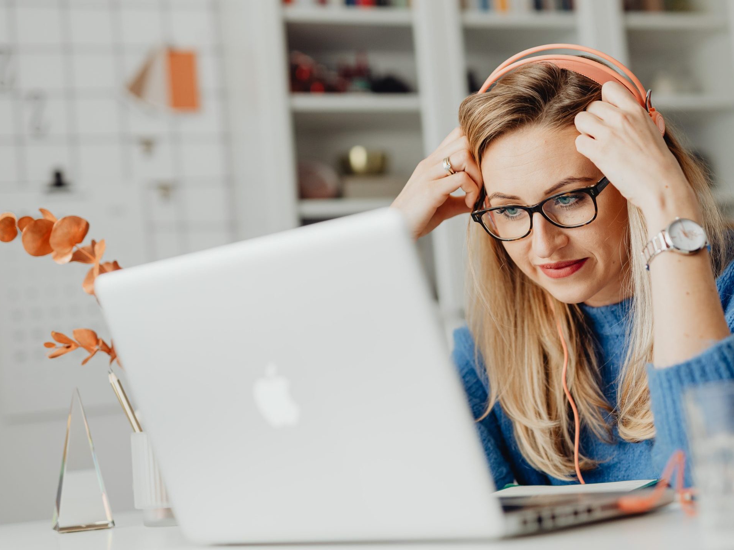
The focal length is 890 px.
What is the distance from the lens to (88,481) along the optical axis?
1.12m

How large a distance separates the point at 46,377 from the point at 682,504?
2.25m

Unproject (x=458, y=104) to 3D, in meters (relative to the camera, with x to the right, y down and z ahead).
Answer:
(0.28, -0.52, 2.71)

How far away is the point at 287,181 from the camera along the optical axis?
2579 millimetres

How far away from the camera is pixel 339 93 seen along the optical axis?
274 cm

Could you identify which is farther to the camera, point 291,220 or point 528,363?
point 291,220

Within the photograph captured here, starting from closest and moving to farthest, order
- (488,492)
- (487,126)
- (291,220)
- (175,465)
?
(488,492)
(175,465)
(487,126)
(291,220)

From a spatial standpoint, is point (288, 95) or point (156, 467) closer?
point (156, 467)

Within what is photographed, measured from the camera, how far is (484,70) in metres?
2.87

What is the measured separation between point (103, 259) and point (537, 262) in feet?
5.71

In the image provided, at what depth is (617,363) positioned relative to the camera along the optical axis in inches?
53.5

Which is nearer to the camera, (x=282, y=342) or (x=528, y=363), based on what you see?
(x=282, y=342)

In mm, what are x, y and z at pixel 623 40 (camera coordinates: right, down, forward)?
(814, -744, 2809)

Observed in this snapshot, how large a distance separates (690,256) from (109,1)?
7.74 feet

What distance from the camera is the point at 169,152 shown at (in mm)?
2827

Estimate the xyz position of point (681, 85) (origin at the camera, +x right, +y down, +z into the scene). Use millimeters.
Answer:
(1054, -636, 2962)

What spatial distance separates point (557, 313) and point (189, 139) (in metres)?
1.76

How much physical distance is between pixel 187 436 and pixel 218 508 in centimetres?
7

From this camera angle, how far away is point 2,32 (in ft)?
8.97

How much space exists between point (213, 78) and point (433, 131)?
0.74m

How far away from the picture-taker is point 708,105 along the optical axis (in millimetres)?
2896

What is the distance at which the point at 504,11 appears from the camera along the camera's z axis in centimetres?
278

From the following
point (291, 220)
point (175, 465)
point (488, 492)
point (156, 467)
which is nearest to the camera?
point (488, 492)
